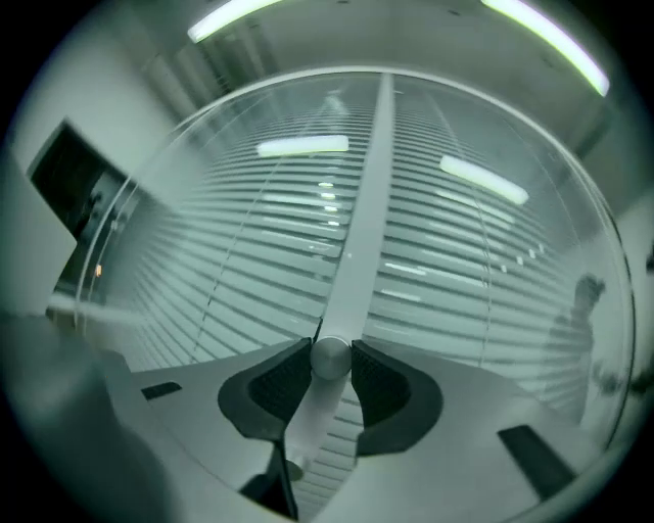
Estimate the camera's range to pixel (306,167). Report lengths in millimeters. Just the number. 258
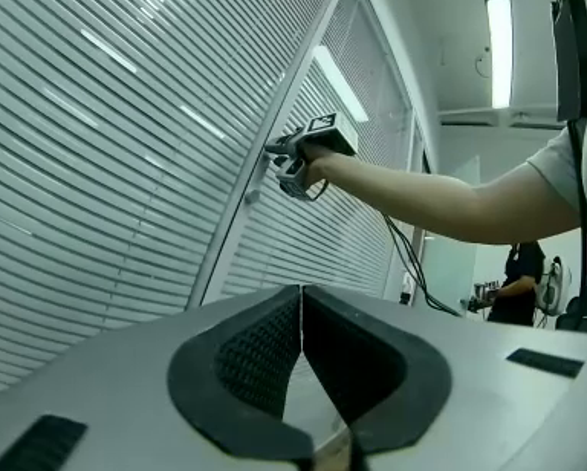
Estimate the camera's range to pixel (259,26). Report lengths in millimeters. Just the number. 436
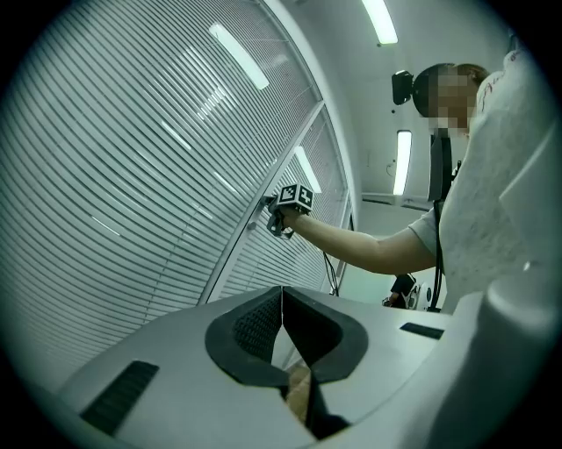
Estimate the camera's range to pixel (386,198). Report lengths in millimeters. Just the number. 2746
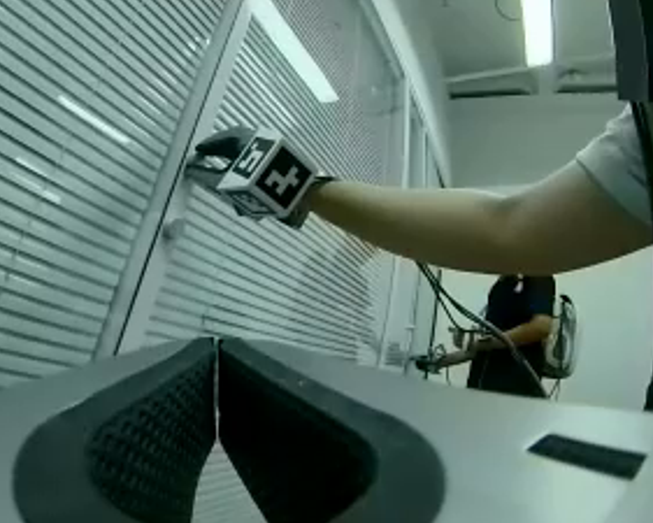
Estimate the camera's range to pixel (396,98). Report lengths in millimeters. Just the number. 1556
